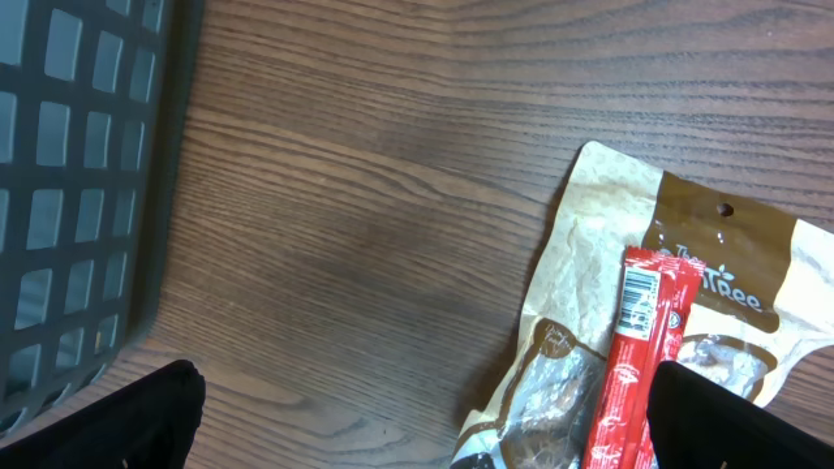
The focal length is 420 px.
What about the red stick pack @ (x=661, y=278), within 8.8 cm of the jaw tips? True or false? False.
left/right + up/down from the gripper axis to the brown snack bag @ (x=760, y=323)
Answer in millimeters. Right 168 mm, down 57 mm.
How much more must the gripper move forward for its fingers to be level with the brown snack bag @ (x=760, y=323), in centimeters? 9.5 cm.
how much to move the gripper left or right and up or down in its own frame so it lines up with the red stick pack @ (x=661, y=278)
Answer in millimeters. Right 116 mm, down 34 mm.
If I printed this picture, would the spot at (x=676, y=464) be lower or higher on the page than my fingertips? Lower.
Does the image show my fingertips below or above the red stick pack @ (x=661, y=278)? Below.
